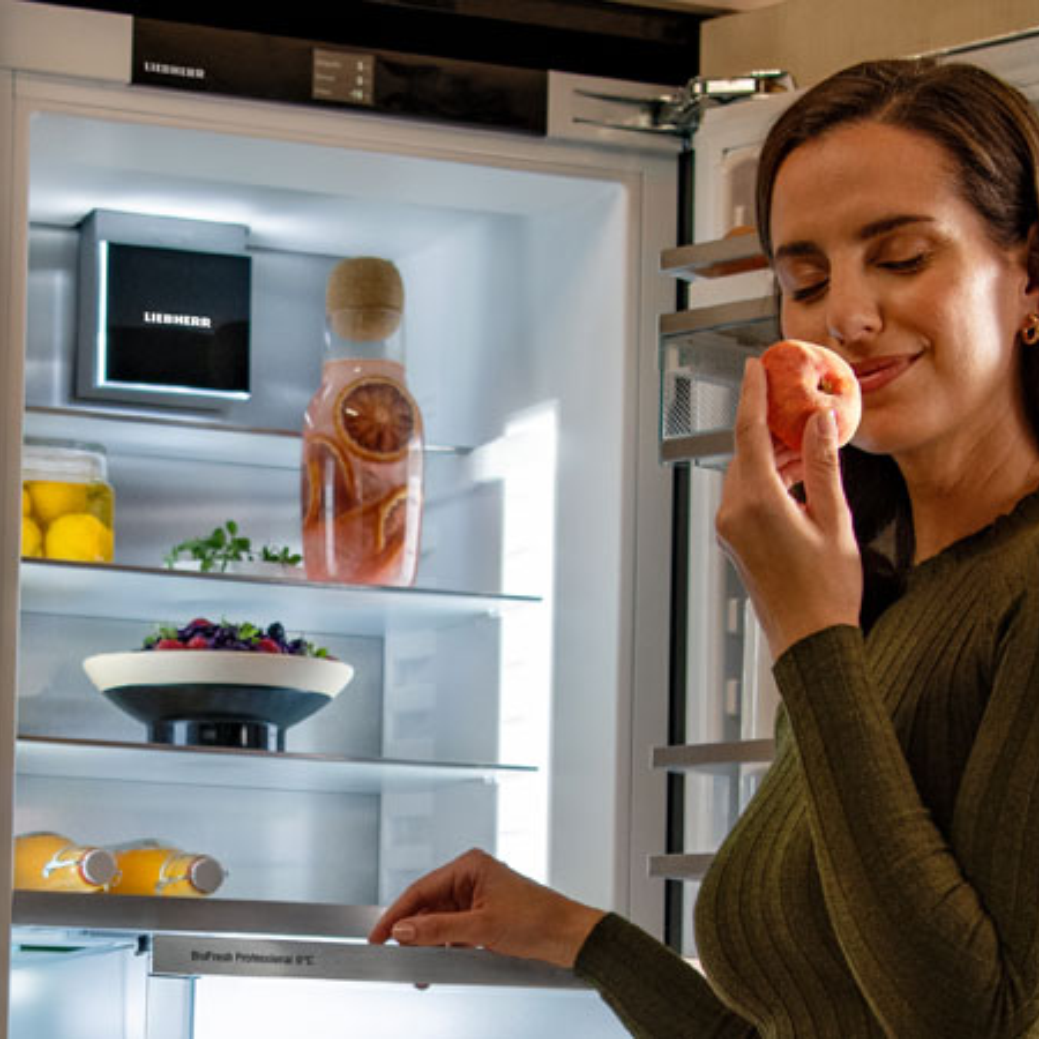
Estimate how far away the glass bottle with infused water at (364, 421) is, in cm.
278.7
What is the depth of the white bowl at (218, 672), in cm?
269.3
